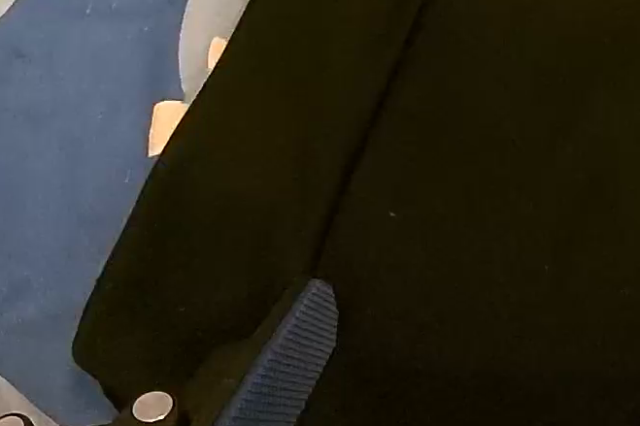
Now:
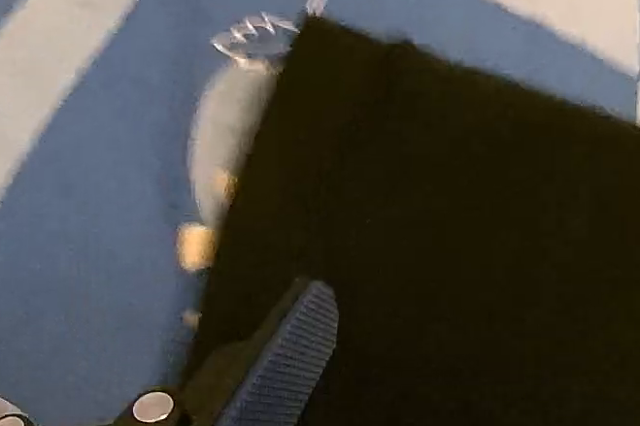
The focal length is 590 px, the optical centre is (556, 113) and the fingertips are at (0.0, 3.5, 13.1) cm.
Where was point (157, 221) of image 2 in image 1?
[132, 95]
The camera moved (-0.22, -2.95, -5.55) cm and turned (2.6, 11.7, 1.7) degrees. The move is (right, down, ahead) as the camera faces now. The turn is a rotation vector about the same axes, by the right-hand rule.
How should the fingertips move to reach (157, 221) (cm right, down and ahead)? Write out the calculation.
Same point in image 1: (132, 95)
Lens distortion: significant, but it mostly cancels in the depth
Corrected for the turn = (132, 95) rotated by (-2.6, -11.7, -1.7) degrees = (-86, 138)
Parallax in x = -86 - 157 = -243 px
Pixels from centre = -86 - 556 = -642 px
Depth = (focal length · move right - pixels from centre · move ahead) / parallax = (590 · (-0.22) - (-642) · (-5.55)) / (-243) = (-129.8 - 3563.1) / (-243) = -3692.9 / (-243) = 15.2 cm
Right of the camera ≈ -12.5 cm
Down from the camera ≈ 3.4 cm
Offset = (right, down, depth) - fingertips = (-12.5, 3.4, 15.2) - (0.0, 3.5, 13.1) = (-12.5, -0.1, 2.1) cm
Would the fingertips close on that exact spot? no
